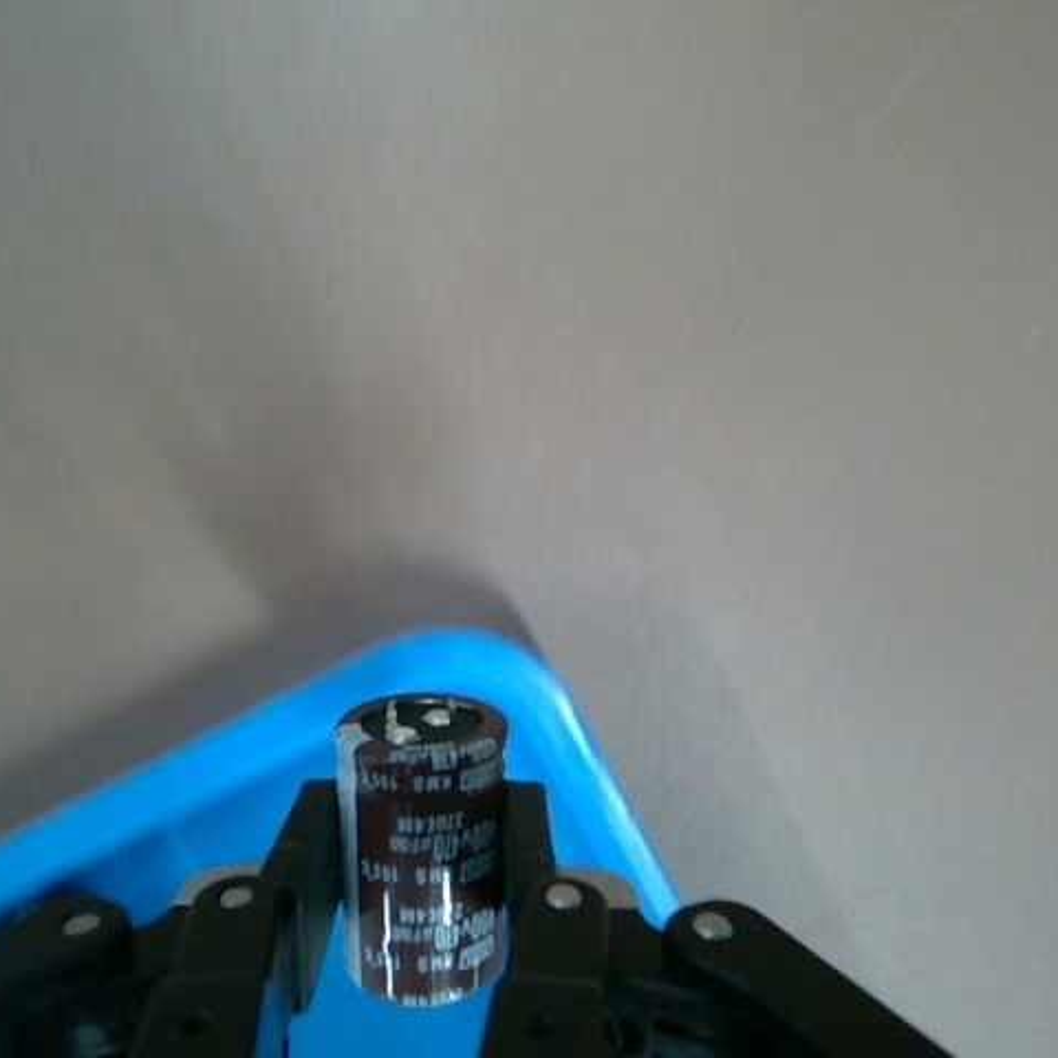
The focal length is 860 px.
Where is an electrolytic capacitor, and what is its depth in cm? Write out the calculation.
Pixel: (422, 847)
Edge pixels: (420, 695), (420, 1006)
Size in pixels = 1006 - 695 = 311 px
Actual size ~ 5.2 cm
Depth = focal length * actual size / size in pixels = 860 * 5.2 / 311 = 14.4 cm
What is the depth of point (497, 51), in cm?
21.6
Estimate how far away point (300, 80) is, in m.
0.215
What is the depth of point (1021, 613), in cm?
25.4
